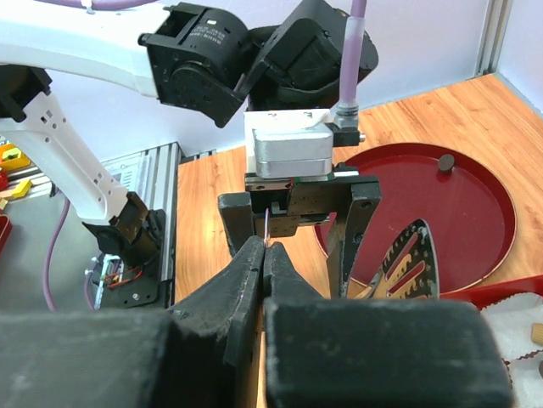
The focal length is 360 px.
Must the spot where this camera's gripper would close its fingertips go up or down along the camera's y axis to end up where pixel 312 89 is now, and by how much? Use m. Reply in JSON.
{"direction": "up", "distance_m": 0.101}

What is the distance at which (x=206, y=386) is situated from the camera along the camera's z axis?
56mm

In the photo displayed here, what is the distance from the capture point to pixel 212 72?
0.891ft

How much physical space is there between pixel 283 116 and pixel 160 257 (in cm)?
51.6

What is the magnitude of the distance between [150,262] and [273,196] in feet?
1.527

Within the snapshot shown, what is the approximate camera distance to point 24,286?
0.692 meters

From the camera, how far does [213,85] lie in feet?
0.899

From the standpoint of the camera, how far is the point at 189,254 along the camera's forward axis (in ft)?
2.122

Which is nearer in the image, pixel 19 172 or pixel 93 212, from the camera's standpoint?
pixel 93 212

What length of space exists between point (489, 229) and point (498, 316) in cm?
14.3

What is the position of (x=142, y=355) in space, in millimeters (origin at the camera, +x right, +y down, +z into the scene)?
(-12, 14, 33)

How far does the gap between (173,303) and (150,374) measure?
0.596m

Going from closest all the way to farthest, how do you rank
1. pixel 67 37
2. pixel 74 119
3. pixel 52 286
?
pixel 67 37
pixel 52 286
pixel 74 119

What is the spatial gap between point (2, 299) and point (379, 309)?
840 mm

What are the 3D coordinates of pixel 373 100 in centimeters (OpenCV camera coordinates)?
(23.9, -24.1, 84.0)

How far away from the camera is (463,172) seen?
2.000 feet

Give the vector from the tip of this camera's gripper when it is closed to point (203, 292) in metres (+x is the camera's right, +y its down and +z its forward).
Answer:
(-0.015, 0.005, -0.060)

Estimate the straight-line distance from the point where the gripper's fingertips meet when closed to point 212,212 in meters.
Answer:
0.558

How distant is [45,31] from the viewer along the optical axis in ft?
0.964

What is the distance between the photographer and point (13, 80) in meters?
0.371

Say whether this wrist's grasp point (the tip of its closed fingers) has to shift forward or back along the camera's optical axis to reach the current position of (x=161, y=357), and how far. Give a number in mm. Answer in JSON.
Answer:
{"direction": "back", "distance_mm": 112}

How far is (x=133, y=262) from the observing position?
0.628 m

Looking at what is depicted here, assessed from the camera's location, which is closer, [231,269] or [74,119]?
[231,269]

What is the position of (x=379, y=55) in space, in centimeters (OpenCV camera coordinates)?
(22.9, -31.3, 75.7)

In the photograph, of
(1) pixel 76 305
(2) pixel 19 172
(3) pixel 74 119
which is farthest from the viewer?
(2) pixel 19 172

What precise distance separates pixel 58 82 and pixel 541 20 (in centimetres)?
91.0

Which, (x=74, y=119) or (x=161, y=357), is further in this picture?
(x=74, y=119)
